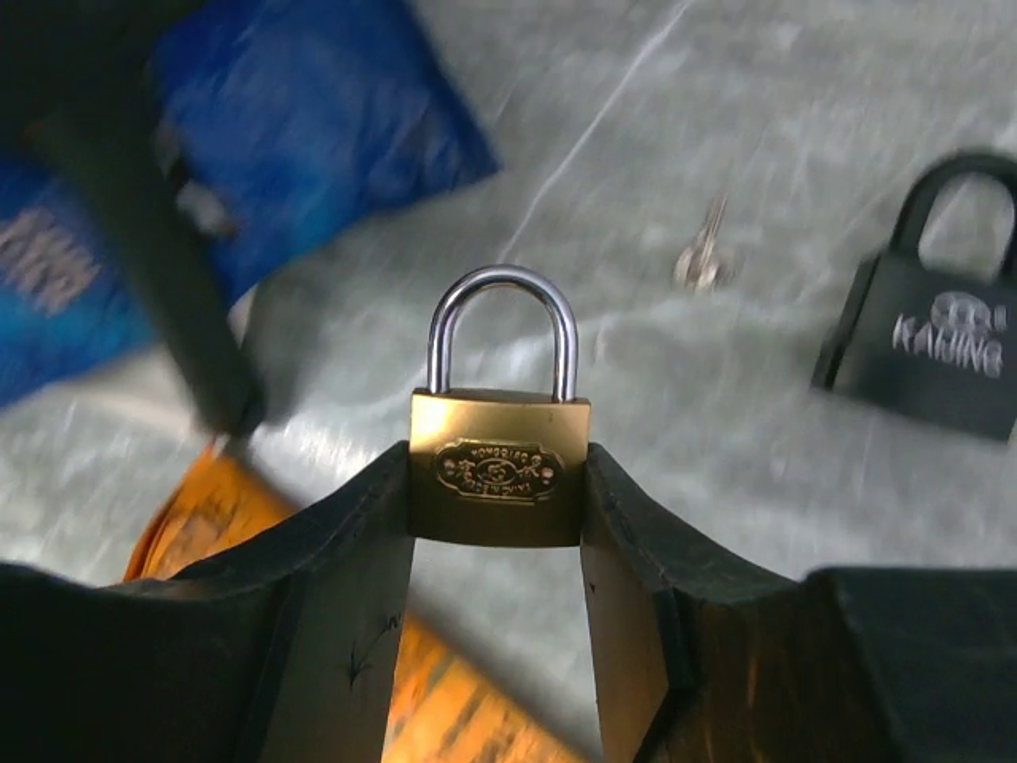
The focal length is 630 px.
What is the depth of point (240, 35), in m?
0.188
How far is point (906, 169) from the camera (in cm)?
20.9
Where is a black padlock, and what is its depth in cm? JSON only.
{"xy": [919, 345], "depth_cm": 18.9}
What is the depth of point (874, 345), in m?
0.192
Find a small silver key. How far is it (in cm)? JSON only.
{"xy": [701, 271], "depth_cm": 22.3}
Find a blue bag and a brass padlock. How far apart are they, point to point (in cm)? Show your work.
Blue bag: pixel (315, 112), depth ~ 20.0 cm
Brass padlock: pixel (496, 457), depth ~ 13.0 cm
Offset across the image ~ 11.9 cm
Depth offset = 20.0 - 13.0 = 7.0 cm
Straight-line distance = sqrt(offset across the image**2 + depth offset**2) = sqrt(11.9**2 + 7.0**2) = 13.8 cm
